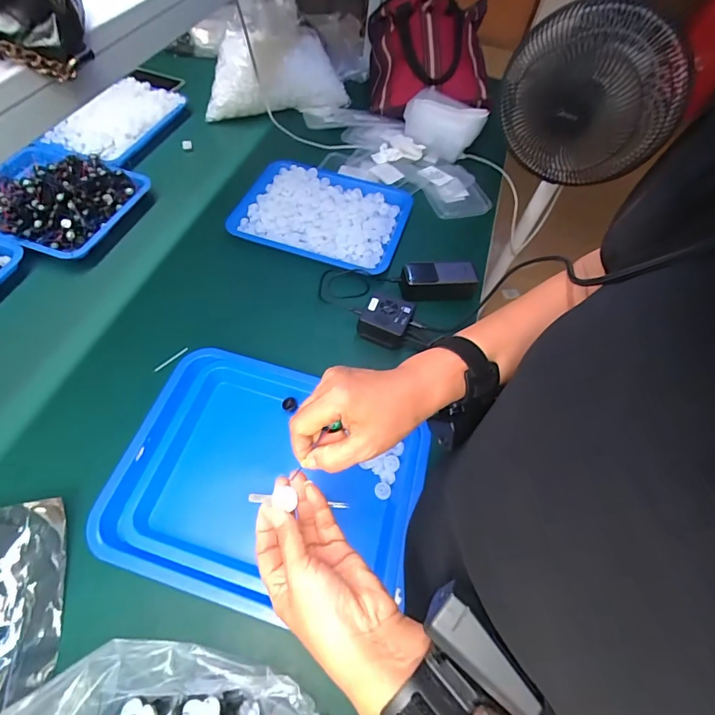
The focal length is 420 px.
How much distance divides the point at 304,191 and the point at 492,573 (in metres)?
0.762

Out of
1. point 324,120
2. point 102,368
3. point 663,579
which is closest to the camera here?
point 663,579

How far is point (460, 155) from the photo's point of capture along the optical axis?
0.988m

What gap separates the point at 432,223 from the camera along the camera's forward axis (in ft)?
2.921

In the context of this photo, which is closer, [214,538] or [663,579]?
[663,579]

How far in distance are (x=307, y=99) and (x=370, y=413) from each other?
3.018 ft

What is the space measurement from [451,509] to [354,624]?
0.357ft

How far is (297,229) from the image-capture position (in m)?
0.800

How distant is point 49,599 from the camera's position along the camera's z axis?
474mm

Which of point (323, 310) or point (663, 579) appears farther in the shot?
point (323, 310)

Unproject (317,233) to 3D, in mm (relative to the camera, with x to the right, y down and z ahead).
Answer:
(-80, -244, 794)

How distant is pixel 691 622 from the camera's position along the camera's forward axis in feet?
0.521

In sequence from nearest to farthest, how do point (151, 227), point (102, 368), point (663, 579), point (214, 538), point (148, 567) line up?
point (663, 579), point (148, 567), point (214, 538), point (102, 368), point (151, 227)

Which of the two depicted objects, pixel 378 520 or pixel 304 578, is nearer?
pixel 304 578

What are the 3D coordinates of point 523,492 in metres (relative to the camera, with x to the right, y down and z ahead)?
(0.099, 0.080, 0.268)

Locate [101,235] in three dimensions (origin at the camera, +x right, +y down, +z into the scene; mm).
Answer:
(-479, -229, 732)

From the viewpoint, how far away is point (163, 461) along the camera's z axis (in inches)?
22.30

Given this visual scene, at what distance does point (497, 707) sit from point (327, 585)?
0.113 meters

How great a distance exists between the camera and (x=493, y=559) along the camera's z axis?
282mm

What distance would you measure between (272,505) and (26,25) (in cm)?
41.2

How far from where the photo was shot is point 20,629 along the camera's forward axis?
1.507ft

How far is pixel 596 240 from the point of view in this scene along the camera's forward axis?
1.312 metres

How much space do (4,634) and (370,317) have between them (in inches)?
23.37
